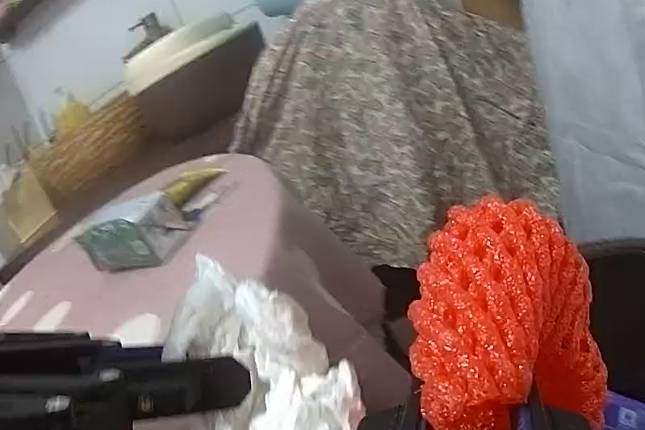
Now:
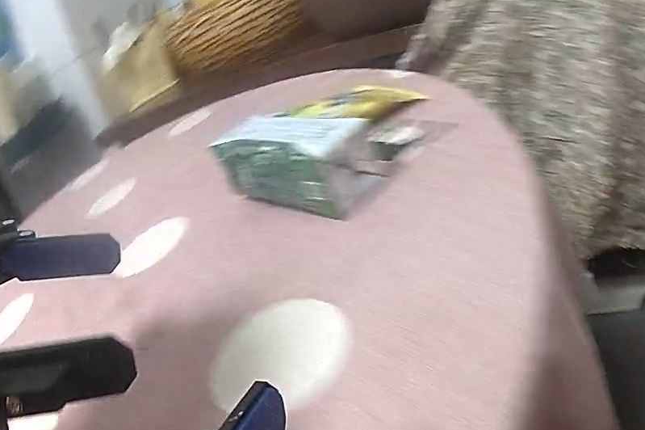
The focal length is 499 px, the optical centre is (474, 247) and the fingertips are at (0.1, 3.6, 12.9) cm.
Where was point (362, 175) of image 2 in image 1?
[171, 231]
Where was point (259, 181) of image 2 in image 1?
[108, 254]
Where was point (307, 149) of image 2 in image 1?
[129, 218]
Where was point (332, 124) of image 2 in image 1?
[147, 198]
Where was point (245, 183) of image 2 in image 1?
[103, 261]
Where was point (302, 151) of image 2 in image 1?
[126, 221]
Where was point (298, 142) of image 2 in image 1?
[124, 216]
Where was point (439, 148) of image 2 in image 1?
[228, 201]
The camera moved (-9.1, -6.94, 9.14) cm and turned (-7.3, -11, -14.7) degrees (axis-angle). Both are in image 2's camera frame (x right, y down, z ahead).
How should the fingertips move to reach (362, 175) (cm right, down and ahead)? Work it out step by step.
Match in image 1: (171, 231)
Lens distortion: too large to triangulate
Estimated depth ≈ 29.1 cm
Right of the camera ≈ -6.7 cm
Down from the camera ≈ -4.3 cm
From the fingertips = (right, down, depth) - fingertips = (-6.7, -4.3, 29.1) - (0.1, 3.6, 12.9) = (-6.8, -7.9, 16.2) cm
Is that point where the fingertips would close? no
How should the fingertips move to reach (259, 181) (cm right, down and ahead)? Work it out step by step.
Match in image 1: (108, 254)
Lens distortion: too large to triangulate
Estimated depth ≈ 30.3 cm
Right of the camera ≈ -14.0 cm
Down from the camera ≈ -4.3 cm
From the fingertips = (right, down, depth) - fingertips = (-14.0, -4.3, 30.3) - (0.1, 3.6, 12.9) = (-14.1, -7.9, 17.4) cm
Is that point where the fingertips would close? no
